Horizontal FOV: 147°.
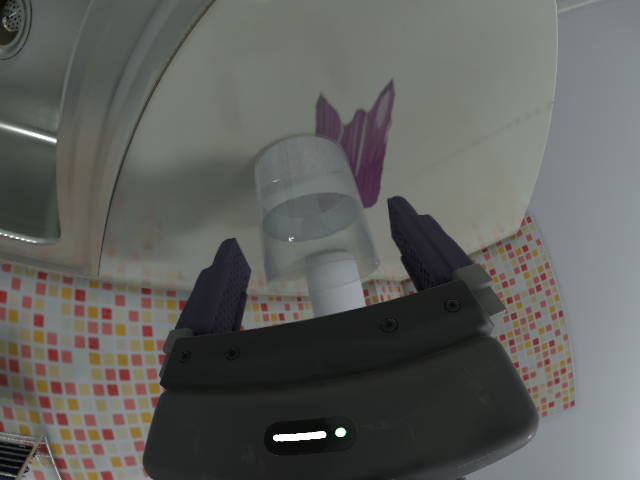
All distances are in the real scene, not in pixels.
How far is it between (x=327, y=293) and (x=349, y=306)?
0.04m

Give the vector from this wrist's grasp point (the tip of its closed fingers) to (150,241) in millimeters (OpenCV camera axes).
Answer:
(-184, 4, 78)

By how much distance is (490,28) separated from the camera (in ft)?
0.27

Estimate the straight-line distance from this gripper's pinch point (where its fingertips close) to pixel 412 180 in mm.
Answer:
136

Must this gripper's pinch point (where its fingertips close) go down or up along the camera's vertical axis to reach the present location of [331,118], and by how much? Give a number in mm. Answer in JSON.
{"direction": "up", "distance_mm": 74}

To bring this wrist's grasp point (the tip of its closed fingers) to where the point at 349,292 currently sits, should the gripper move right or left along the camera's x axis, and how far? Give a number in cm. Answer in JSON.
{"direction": "right", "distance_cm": 4.3}

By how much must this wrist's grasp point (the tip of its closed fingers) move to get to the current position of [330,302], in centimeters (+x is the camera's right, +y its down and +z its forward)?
(1.7, 8.6, 17.3)

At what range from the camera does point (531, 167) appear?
0.24 m

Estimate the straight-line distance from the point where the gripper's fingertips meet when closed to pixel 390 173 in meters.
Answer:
0.11

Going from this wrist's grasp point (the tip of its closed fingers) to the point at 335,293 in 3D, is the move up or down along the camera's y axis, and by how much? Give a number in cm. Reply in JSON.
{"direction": "down", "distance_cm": 7.4}

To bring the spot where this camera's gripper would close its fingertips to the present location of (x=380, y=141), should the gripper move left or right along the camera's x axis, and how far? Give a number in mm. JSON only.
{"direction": "right", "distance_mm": 48}

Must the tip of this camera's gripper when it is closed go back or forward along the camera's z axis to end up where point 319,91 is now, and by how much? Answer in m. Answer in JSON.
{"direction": "back", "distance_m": 0.030}

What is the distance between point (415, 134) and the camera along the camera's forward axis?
0.17m

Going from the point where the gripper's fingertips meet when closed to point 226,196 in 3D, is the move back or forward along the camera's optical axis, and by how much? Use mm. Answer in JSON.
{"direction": "forward", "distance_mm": 43}

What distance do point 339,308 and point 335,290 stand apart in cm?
2.5

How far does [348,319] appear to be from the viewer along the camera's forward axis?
64 millimetres

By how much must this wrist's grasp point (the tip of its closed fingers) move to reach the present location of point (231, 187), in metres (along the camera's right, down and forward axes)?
(-0.067, -0.040, 0.034)

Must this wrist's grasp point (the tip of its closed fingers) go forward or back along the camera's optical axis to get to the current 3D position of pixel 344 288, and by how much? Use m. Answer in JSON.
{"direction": "forward", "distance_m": 0.178}

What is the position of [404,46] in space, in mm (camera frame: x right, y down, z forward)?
(45, -103, 100)

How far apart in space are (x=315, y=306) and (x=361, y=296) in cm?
6.6
